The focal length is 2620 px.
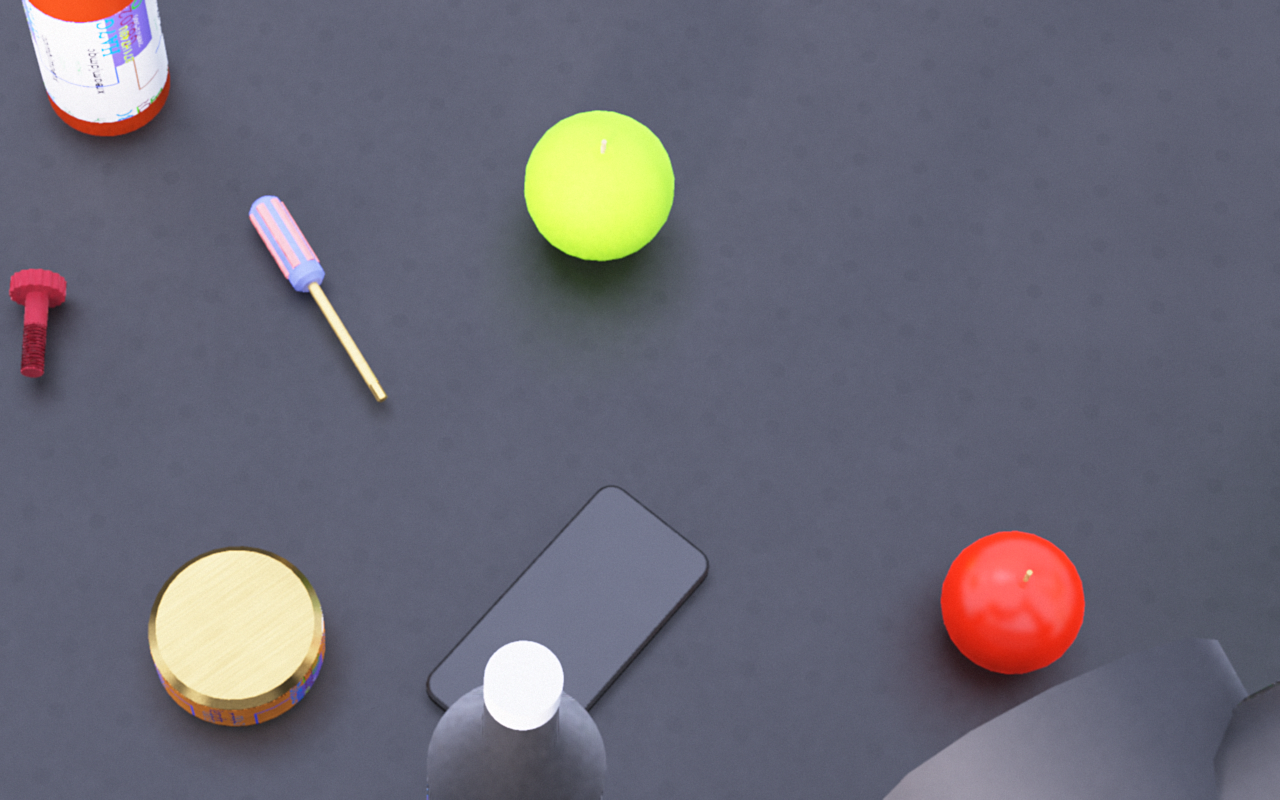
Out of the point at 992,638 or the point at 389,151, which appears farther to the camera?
the point at 389,151

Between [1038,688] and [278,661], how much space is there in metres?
0.38

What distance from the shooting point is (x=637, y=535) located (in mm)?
1347

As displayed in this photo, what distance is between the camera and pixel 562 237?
4.518 ft

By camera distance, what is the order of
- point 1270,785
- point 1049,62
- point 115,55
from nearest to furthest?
point 1270,785 < point 115,55 < point 1049,62

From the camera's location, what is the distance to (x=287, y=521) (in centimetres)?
134.6

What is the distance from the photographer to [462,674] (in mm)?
1309

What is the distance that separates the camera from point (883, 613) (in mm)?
1347

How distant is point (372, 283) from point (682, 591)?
24.0 cm

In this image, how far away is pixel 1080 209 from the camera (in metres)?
1.45

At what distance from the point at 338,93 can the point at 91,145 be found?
0.14 m

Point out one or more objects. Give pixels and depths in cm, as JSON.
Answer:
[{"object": "screwdriver", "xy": [304, 272], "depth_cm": 138.5}, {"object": "bolt", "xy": [36, 304], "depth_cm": 136.5}]

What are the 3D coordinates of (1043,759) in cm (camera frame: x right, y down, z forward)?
(10.1, 9.0, 65.6)

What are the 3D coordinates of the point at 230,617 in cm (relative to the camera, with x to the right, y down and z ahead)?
(-20.1, 10.7, 128.6)

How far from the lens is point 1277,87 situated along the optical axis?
149.5 centimetres

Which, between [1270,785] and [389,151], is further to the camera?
[389,151]

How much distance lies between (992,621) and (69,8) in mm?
552

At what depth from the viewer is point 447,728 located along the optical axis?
1.10m
